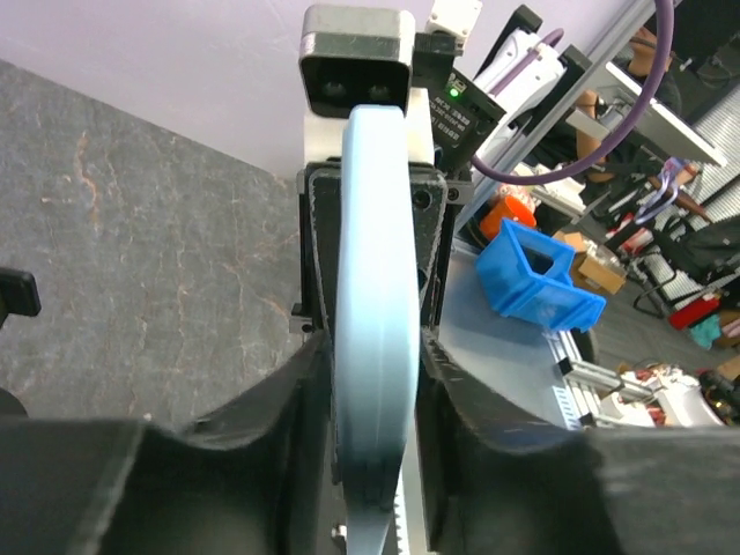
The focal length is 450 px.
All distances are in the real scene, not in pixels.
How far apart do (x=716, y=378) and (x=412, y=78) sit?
999 mm

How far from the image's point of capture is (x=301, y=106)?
73.9cm

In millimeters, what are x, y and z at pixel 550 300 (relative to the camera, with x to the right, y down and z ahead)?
(319, 39, 829)

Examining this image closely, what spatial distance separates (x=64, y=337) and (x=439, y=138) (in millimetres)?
398

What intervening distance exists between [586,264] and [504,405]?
3.154 meters

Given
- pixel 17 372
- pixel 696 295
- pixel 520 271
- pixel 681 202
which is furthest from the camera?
pixel 696 295

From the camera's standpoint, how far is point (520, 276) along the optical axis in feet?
2.612

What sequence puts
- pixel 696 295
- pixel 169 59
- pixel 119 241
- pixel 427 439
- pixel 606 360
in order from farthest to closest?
pixel 696 295 → pixel 606 360 → pixel 169 59 → pixel 119 241 → pixel 427 439

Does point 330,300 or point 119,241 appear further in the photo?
point 119,241

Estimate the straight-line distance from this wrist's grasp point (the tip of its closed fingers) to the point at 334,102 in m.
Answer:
0.100

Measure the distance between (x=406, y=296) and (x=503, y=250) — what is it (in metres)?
0.804

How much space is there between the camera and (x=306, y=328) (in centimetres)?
24.2

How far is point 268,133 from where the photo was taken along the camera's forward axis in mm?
764

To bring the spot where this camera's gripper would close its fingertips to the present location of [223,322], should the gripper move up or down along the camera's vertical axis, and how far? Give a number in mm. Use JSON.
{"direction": "down", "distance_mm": 32}

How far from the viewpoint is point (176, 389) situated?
1.484 feet

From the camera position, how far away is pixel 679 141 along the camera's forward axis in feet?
3.095

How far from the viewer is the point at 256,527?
0.196ft

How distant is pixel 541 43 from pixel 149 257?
482 mm

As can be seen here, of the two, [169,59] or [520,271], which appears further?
[520,271]

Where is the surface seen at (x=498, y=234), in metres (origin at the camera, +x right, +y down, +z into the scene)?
(0.233, -0.086, 0.866)

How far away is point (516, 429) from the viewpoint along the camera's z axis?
69 mm

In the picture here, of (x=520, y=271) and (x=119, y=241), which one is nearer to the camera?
(x=119, y=241)

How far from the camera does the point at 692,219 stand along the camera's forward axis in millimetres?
3461

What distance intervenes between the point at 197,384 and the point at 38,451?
1.554 feet

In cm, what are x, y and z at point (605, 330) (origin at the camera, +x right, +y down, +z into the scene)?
(147.6, 33.0, 291.3)

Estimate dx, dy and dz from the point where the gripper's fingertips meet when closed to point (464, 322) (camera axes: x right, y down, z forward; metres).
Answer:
(0.152, 0.056, 0.633)

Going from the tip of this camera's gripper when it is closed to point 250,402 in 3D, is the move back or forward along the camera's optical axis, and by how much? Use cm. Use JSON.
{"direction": "back", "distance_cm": 6.3}
